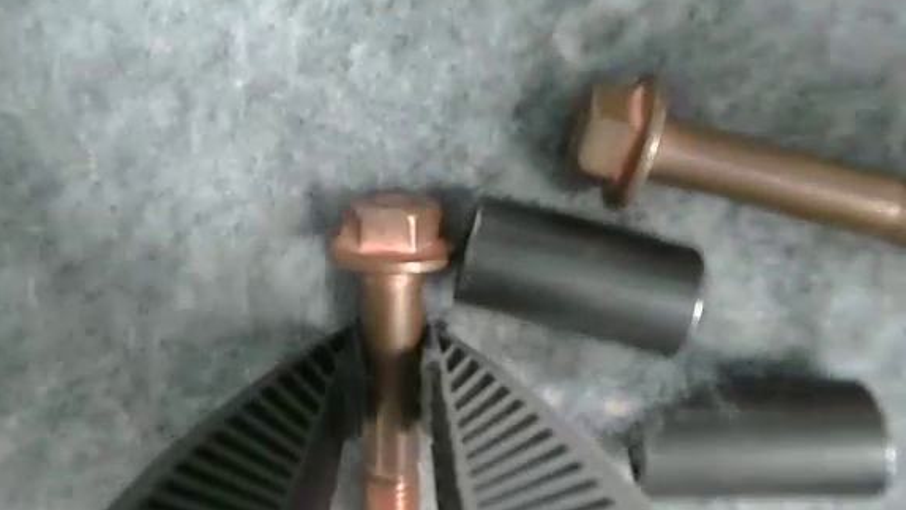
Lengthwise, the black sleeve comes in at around 1.3 inches.
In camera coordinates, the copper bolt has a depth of 4.4 inches.
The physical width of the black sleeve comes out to 0.7 inches.
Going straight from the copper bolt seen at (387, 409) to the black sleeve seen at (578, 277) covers 1.4 inches.
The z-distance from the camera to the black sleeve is 4.0 inches.
